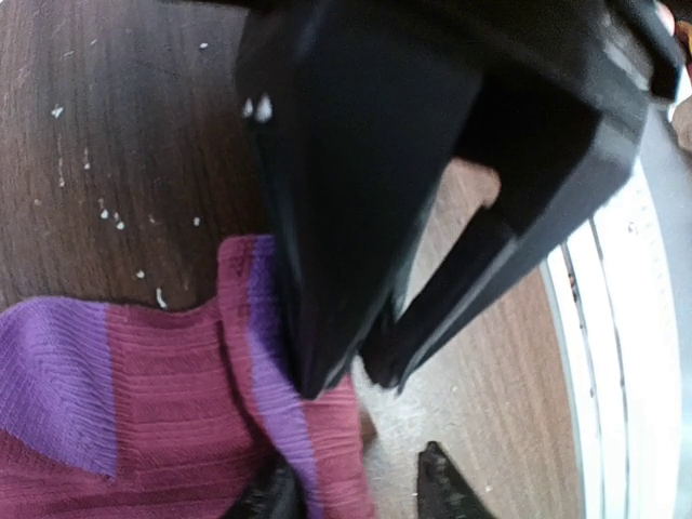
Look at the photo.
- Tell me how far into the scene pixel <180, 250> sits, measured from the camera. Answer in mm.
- Pixel <180, 250> has a depth from the camera of 92 millimetres.
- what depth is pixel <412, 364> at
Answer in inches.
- Looking through the camera, pixel <412, 364> is about 3 inches away.
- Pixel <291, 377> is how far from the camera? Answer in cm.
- Measured from the camera, pixel <291, 377> is 8 centimetres away.
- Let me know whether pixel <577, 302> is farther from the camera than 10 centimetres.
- yes
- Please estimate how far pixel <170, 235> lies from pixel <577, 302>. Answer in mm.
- The segment joining pixel <170, 235> and pixel <577, 302> has a length of 165 millimetres.
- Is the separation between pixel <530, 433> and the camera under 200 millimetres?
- yes
